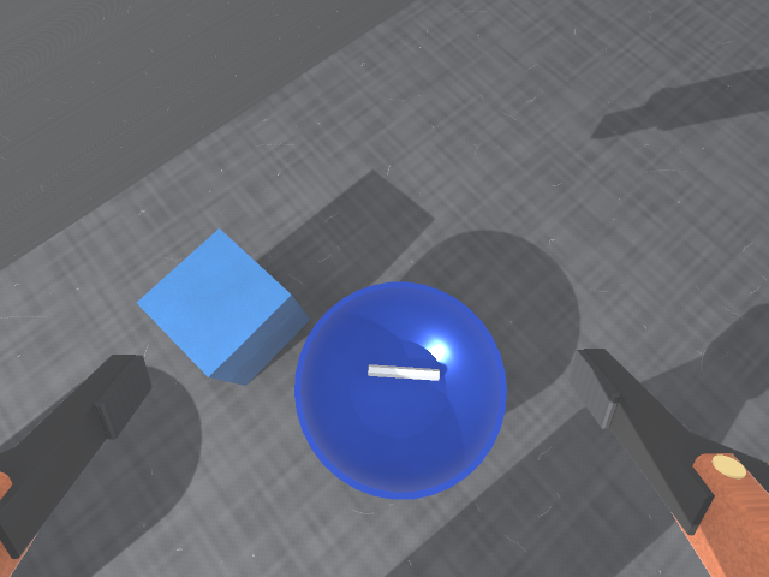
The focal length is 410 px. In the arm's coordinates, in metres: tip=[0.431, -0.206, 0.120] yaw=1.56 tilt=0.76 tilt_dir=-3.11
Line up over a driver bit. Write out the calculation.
Driver bit: pixel (403, 372)
Going straight down, the gripper lands at: (375, 394)
Gap right in the image ≈ 0.015 m
Gap up in the image ≈ 0.011 m
Image right, in the arm's axes = (cos(yaw), sin(yaw)) = (cos(1.56), sin(1.56)) = (0.011, 1.000)
Image up, in the arm's axes = (-sin(yaw), cos(yaw)) = (-1.000, 0.011)
Move = gap right × image right + gap up × image up = 0.015 × (0.011, 1.000) + 0.011 × (-1.000, 0.011) = (-0.011, 0.015) m
New position = tip + move = (0.431, -0.206) + (-0.011, 0.015) = (0.420, -0.191) m
Distance to move = √((-0.011)² + 0.015²) = 0.019 m
Lined up already (within 0.02 m)? 0.019 < 0.02, so yes
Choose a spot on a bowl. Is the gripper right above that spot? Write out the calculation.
Bowl: pixel (398, 414)
Going straight down, the gripper lands at: (375, 394)
Gap right in the image ≈ 0.012 m
Gap up in the image ≈ -0.011 m
Image right, in the arm's axes = (cos(yaw), sin(yaw)) = (cos(1.56), sin(1.56)) = (0.011, 1.000)
Image up, in the arm's axes = (-sin(yaw), cos(yaw)) = (-1.000, 0.011)
Move = gap right × image right + gap up × image up = 0.012 × (0.011, 1.000) + (-0.011) × (-1.000, 0.011) = (0.011, 0.012) m
New position = tip + move = (0.431, -0.206) + (0.011, 0.012) = (0.442, -0.194) m
Distance to move = √(0.011² + 0.012²) = 0.016 m
Lined up (within 0.02 m)? 0.016 < 0.02, so yes
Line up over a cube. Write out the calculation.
Cube: pixel (225, 310)
Going straight down, the gripper lands at: (375, 394)
Gap right in the image ≈ -0.068 m
Gap up in the image ≈ 0.037 m
Image right, in the arm's axes = (cos(yaw), sin(yaw)) = (cos(1.56), sin(1.56)) = (0.011, 1.000)
Image up, in the arm's axes = (-sin(yaw), cos(yaw)) = (-1.000, 0.011)
Move = gap right × image right + gap up × image up = -0.068 × (0.011, 1.000) + 0.037 × (-1.000, 0.011) = (-0.038, -0.068) m
New position = tip + move = (0.431, -0.206) + (-0.038, -0.068) = (0.393, -0.274) m
Distance to move = √((-0.038)² + (-0.068)²) = 0.078 m
Lined up already (within 0.02 m)? 0.078 ≥ 0.02, so no
